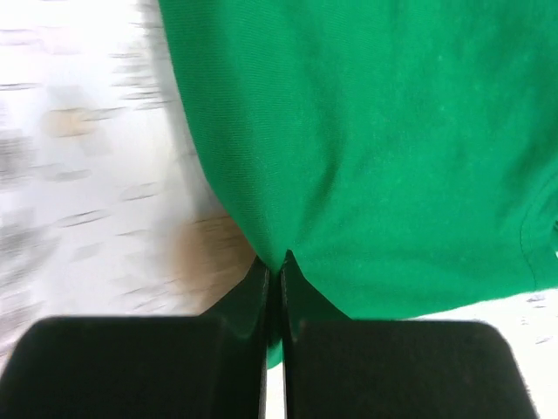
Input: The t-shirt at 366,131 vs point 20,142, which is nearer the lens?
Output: Point 20,142
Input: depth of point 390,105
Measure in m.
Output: About 0.155 metres
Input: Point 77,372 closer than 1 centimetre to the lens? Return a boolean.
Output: False
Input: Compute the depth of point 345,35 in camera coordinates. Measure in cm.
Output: About 13.7 centimetres
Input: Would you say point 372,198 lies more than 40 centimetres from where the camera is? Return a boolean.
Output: False
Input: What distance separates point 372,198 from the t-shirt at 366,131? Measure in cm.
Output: About 3.2 centimetres
